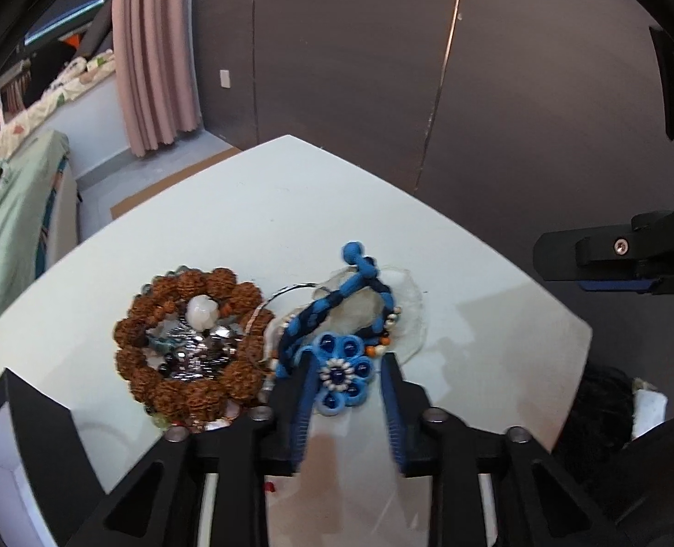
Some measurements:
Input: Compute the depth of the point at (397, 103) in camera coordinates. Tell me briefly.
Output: From the lens, the point at (397, 103) is about 54.2 centimeters away.
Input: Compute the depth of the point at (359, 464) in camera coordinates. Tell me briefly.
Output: From the lens, the point at (359, 464) is about 10.6 centimeters away.
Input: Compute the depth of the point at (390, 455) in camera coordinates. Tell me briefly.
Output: From the lens, the point at (390, 455) is about 10.9 centimeters away.
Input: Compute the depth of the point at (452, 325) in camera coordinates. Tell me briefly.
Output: From the lens, the point at (452, 325) is about 15.4 centimeters away.
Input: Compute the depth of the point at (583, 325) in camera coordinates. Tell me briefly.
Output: From the lens, the point at (583, 325) is about 14.8 centimeters away.
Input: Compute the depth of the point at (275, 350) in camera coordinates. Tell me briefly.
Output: From the lens, the point at (275, 350) is about 12.1 centimeters away.
